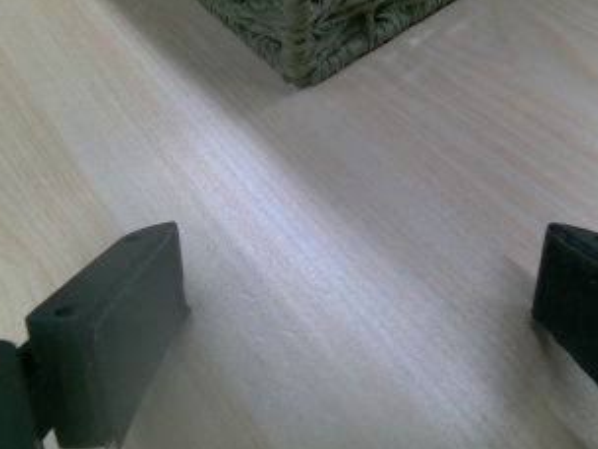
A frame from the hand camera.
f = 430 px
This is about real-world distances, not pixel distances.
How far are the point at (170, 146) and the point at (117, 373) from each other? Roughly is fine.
Approximately 106 mm

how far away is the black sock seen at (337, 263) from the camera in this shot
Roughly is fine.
Not in frame

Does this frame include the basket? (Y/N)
Y

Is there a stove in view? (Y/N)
N

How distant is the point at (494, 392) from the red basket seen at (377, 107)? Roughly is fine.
Not visible

